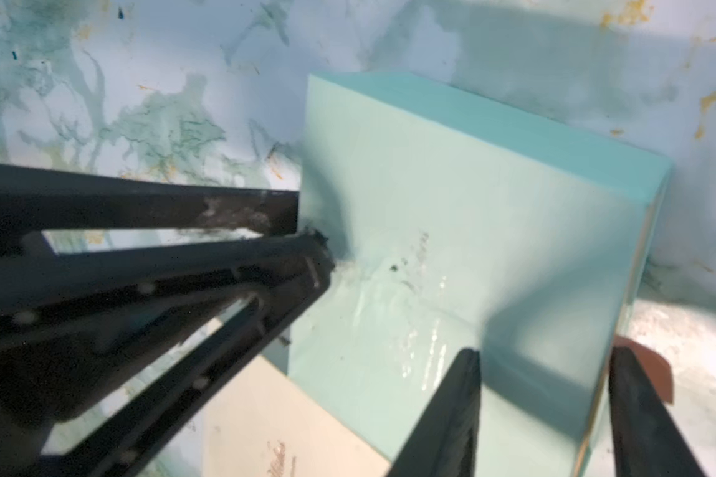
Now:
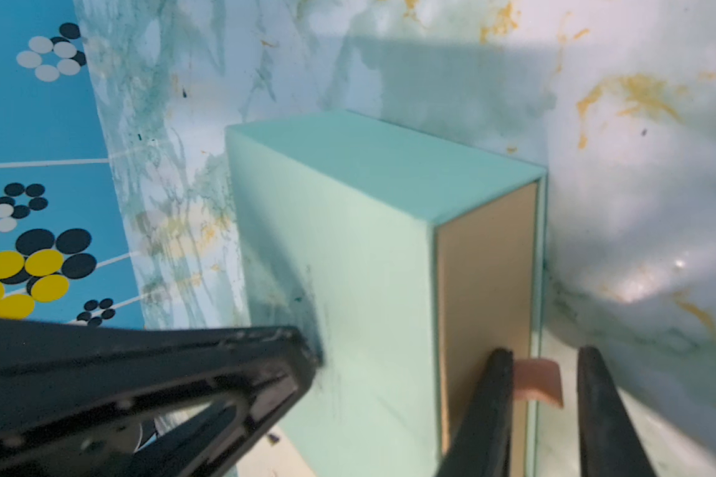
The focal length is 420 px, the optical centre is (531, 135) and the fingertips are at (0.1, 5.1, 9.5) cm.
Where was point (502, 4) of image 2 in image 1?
out of view
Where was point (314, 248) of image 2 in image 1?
[435, 214]
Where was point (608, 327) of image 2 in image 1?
[693, 296]
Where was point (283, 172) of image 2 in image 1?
[401, 132]
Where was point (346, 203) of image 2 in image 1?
[515, 175]
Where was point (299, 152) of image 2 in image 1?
[428, 113]
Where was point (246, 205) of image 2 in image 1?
[308, 158]
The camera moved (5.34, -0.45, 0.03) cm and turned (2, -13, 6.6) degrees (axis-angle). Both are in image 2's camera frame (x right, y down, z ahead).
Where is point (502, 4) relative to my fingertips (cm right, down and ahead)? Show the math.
Same point in image 1: out of view, so can't triangulate
Depth by eye ≈ 10.1 cm
Right of the camera ≈ -0.7 cm
Down from the camera ≈ -3.0 cm
Offset = (right, down, depth) - fingertips = (-0.7, -3.0, 10.1) - (0.1, 5.1, 9.5) = (-0.8, -8.1, 0.6) cm
Is that point where the fingertips would close? no
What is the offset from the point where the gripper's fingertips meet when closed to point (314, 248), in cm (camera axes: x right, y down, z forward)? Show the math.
Same point in image 1: (435, 214)
Lens distortion: small
Corrected for the turn = (435, 214) rotated by (-2, 13, -6.6) degrees = (542, 232)
Parallax in x = 542 - 314 = 228 px
Pixels from centre = 542 - 531 = 11 px
Depth = (focal length · move right - pixels from centre · move ahead) / parallax = (420 · 5.34 - 11 · 0.03) / 228 = (2242.8 - 0.33) / 228 = 2242.47 / 228 = 9.8 cm
Right of the camera = (x - centre x) · depth / focal length = (314 - 531) · 9.8 / 420 = -5.1 cm
Down from the camera = (y - centre y) · depth / focal length = (248 - 135) · 9.8 / 420 = 2.6 cm
Offset = (right, down, depth) - fingertips = (-5.1, 2.6, 9.8) - (0.1, 5.1, 9.5) = (-5.2, -2.5, 0.3) cm
Is that point where the fingertips would close? no
